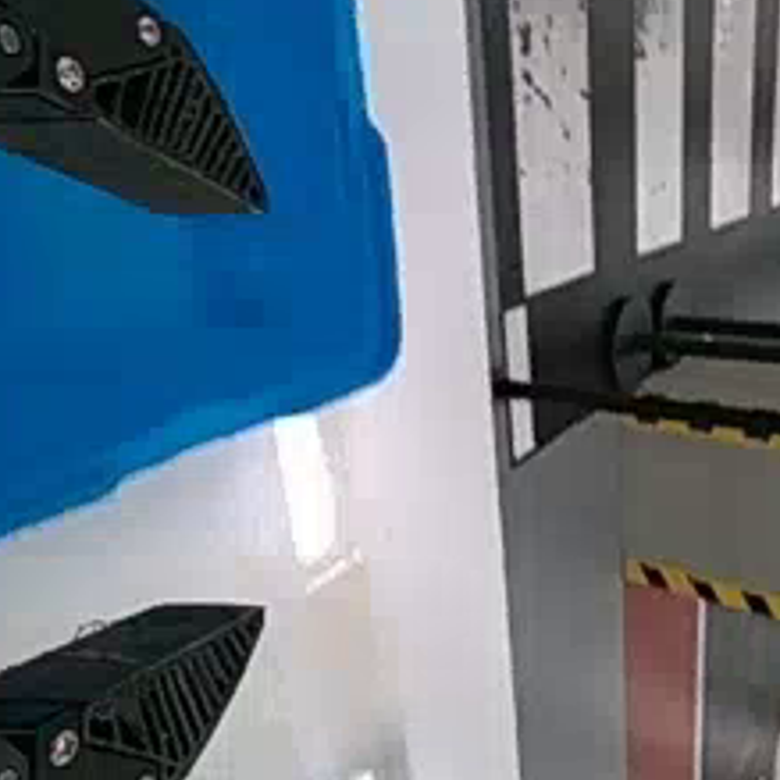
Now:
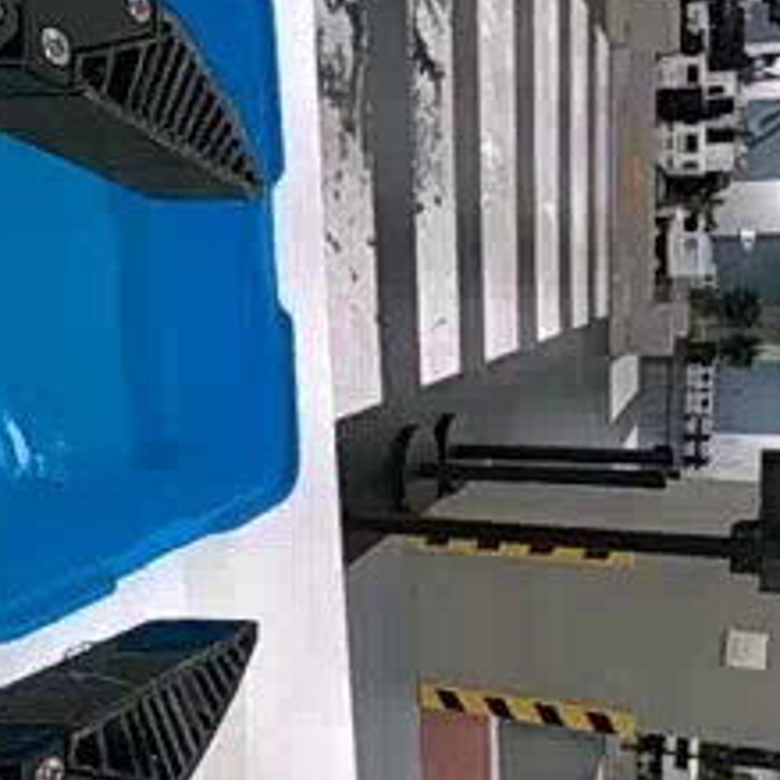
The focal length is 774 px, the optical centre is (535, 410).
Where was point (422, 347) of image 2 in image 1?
[639, 212]
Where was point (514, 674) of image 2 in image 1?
[723, 561]
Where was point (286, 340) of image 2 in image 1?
[378, 172]
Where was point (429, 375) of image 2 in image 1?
[646, 243]
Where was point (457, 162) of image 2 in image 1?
out of view
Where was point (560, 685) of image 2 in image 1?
[772, 578]
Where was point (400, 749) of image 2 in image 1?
[604, 620]
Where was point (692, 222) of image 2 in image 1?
out of view
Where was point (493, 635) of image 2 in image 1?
[702, 520]
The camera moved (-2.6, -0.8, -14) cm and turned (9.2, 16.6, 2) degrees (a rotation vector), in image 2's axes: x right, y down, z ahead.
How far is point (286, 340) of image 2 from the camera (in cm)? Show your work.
Match in image 1: (378, 172)
Lens distortion: small
Without the rotation = (378, 172) rotated by (-9.2, -16.6, -2) degrees = (126, 295)
Parallax in x = 126 − 286 = -160 px
Pixels from centre = 126 − 535 = -409 px
Depth = (focal length × move right − pixels from centre × move ahead) ÷ parallax = (774 × (-2.6) − (-409) × (-14)) ÷ (-160) = (-2012.4 − 5726) ÷ (-160) = -7738.4 ÷ (-160) = 48.4 cm
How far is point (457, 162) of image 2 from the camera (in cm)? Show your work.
Match in image 1: out of view, so can't triangulate
Depth by eye ≈ 308.1 cm
